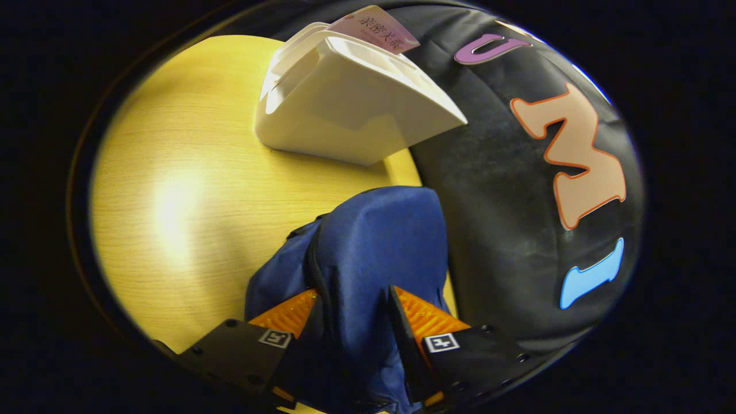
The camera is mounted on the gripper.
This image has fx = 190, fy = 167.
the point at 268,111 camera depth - 142 millimetres
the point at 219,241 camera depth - 123 millimetres
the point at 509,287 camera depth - 320 millimetres
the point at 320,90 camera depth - 121 millimetres
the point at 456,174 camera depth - 429 millimetres
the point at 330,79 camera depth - 108 millimetres
